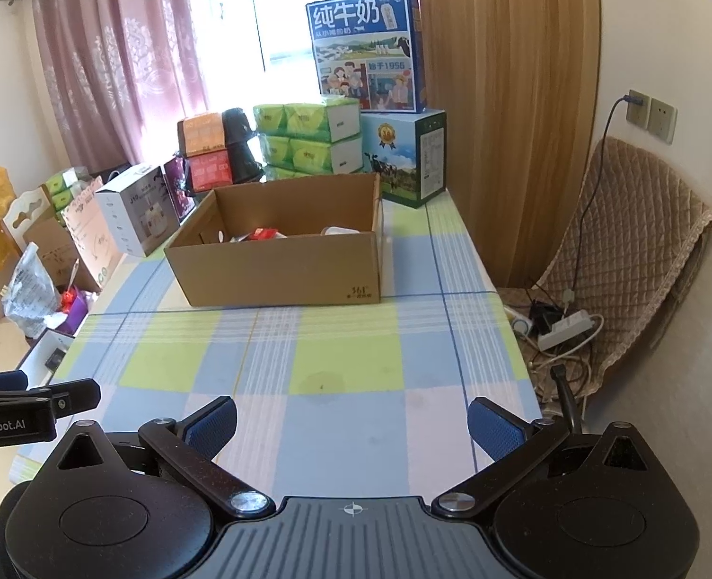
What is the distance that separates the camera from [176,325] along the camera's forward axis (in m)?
0.558

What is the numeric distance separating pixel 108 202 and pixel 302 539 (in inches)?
34.18

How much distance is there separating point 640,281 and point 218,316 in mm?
861

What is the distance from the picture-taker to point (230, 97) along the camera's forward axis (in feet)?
4.850

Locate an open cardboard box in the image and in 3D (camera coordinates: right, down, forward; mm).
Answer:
[278,271], at (-114, -27, 514)

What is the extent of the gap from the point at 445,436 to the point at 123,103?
1.941m

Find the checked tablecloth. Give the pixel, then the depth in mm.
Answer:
(344, 361), 470 mm

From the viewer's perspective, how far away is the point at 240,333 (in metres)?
0.531

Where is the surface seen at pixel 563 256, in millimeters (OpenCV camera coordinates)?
(616, -106, 920)

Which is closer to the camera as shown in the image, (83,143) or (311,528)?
(311,528)

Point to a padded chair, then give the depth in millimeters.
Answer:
[628,261], 637 millimeters

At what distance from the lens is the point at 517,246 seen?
1042mm

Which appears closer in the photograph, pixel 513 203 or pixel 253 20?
pixel 513 203

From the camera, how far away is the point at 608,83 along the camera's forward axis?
64.0 cm

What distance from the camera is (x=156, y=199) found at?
72.6 cm

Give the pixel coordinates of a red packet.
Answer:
(264, 234)

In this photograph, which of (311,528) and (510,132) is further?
(510,132)

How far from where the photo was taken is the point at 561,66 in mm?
667

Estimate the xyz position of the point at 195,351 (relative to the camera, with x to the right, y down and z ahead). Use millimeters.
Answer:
(-251, 93, 506)

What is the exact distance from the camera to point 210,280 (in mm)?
536

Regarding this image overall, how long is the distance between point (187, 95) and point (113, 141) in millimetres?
535
